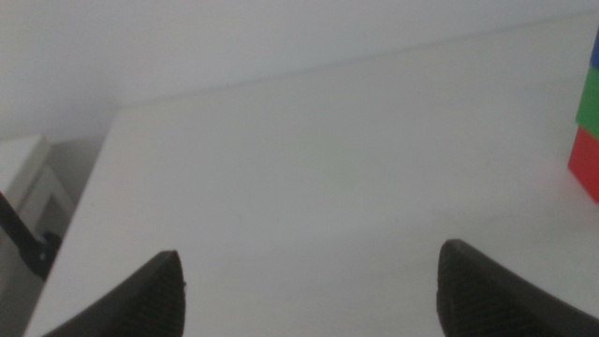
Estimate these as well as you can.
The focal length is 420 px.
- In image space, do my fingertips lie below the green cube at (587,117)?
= yes
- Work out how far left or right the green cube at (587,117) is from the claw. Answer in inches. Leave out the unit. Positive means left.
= -8.6
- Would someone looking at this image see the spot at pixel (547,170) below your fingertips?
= no
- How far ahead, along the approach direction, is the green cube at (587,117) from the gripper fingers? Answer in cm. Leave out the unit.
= 22.1
